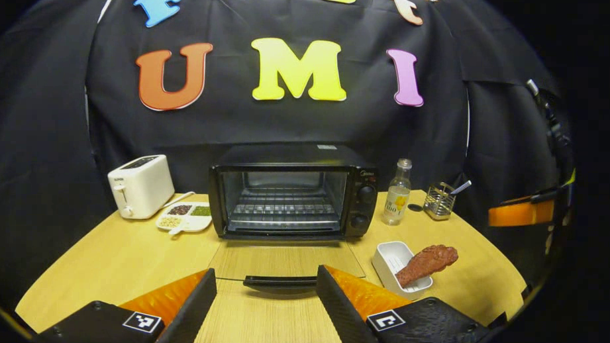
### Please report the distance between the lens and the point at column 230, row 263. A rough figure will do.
14 in

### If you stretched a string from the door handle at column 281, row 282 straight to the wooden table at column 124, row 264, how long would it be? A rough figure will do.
13 in

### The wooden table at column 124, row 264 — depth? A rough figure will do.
11 in

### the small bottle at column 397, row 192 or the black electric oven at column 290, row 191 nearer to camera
The small bottle

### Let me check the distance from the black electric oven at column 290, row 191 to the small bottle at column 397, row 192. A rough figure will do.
11 in

